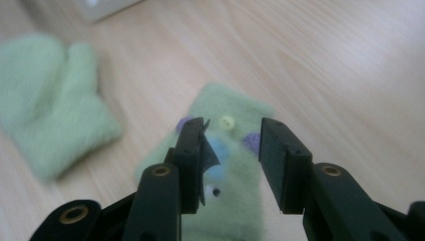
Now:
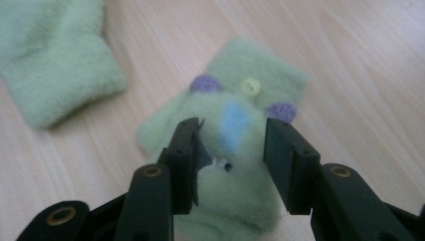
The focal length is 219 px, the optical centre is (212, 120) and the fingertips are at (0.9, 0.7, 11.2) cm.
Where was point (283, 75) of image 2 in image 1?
[252, 110]
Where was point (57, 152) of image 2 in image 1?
[64, 200]
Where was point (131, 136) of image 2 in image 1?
[129, 175]
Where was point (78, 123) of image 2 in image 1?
[82, 170]
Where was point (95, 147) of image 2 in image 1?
[98, 189]
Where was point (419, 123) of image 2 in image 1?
[372, 134]
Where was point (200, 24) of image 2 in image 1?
[180, 73]
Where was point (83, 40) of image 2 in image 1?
[82, 99]
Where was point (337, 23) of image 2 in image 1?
[293, 60]
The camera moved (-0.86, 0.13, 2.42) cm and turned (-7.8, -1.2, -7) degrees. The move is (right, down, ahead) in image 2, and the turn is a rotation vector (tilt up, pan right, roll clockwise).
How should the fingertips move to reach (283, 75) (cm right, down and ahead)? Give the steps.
Same point in image 1: (252, 110)
Lens distortion: small
With the camera's turn undone = (252, 110) rotated by (7.8, 1.2, 7) degrees = (260, 85)
Disparity in x = 260 - 283 = -23 px
Pixels from centre = 260 - 212 = 48 px
Depth = (focal length * move right - pixels from centre * move ahead) / disparity = (219 * (-0.86) - 48 * 2.42) / (-23) = (-188.34 - 116.16) / (-23) = -304.5 / (-23) = 13.2 cm
Right of the camera = (x - centre x) * depth / focal length = (283 - 212) * 13.2 / 219 = 4.3 cm
Down from the camera = (y - centre y) * depth / focal length = (75 - 120) * 13.2 / 219 = -2.7 cm
From the fingertips = (right, down, depth) - fingertips = (4.3, -2.7, 13.2) - (0.9, 0.7, 11.2) = (3.4, -3.4, 2.0) cm
Between the fingers? no
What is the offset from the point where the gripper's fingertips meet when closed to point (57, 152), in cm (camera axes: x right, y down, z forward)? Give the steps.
Same point in image 1: (64, 200)
Lens distortion: small
With the camera's turn undone = (64, 200) rotated by (7.8, 1.2, 7) degrees = (69, 150)
Disparity in x = 69 - 57 = 12 px
Pixels from centre = 69 - 212 = -143 px
Depth = (focal length * move right - pixels from centre * move ahead) / disparity = (219 * (-0.86) - (-143) * 2.42) / 12 = (-188.34 - (-346.06)) / 12 = 157.72 / 12 = 13.1 cm
Right of the camera = (x - centre x) * depth / focal length = (57 - 212) * 13.1 / 219 = -9.3 cm
Down from the camera = (y - centre y) * depth / focal length = (152 - 120) * 13.1 / 219 = 1.9 cm
From the fingertips = (right, down, depth) - fingertips = (-9.3, 1.9, 13.1) - (0.9, 0.7, 11.2) = (-10.2, 1.2, 1.9) cm
Between the fingers? no
